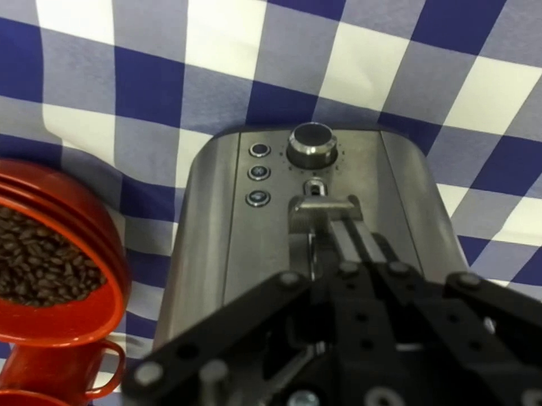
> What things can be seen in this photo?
There is a silver appliance with a dial and buttons, a red bowl of brown beans, a red cup, a checked cloth and part of a black gripper.
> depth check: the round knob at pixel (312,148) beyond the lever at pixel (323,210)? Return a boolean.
True
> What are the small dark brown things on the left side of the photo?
They look like coffee beans.
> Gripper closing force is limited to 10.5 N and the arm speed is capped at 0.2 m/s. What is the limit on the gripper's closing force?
10.5 N
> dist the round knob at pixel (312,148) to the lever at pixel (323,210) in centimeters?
4.4 cm
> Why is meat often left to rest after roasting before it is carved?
Resting lets the juices settle back into the meat, so less runs out when it is cut.
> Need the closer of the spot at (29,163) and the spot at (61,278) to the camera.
The spot at (29,163)
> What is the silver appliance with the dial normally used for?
It looks like a toaster, which is normally used for toasting bread.
